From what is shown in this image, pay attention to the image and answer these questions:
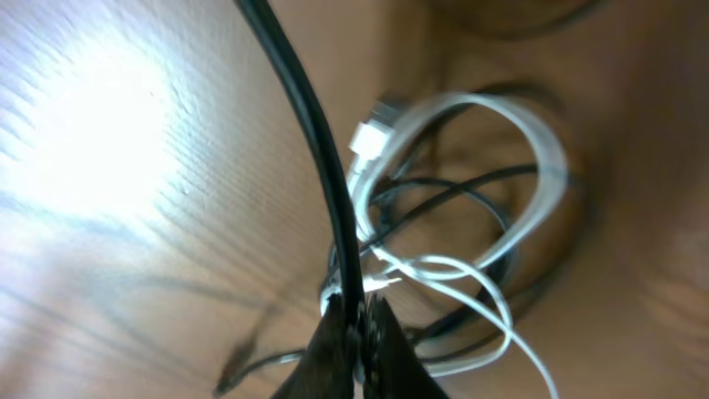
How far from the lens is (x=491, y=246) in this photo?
23.2 cm

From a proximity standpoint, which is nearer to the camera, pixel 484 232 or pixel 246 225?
pixel 246 225

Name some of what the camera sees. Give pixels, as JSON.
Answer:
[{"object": "black cable", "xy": [314, 130]}]

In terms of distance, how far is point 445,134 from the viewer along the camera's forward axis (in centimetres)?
18.6

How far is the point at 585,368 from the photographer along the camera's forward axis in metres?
0.332

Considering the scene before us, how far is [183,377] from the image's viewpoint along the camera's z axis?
24.6 cm

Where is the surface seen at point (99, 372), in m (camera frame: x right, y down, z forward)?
(-0.163, 0.113, 0.230)

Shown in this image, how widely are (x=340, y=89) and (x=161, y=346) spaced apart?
0.196 metres

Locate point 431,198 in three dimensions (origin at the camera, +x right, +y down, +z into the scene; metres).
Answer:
(0.046, 0.001, 0.205)

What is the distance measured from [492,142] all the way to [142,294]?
214mm

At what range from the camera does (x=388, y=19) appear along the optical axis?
0.503ft

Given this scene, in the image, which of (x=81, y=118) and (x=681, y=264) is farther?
(x=681, y=264)

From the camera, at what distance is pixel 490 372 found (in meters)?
0.308

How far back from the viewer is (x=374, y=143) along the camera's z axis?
18.2 cm

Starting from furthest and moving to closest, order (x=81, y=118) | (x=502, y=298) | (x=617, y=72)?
(x=502, y=298)
(x=617, y=72)
(x=81, y=118)

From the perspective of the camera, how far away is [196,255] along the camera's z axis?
19.7 centimetres

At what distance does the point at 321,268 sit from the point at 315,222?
1.33 inches

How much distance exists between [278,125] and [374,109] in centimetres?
4.7
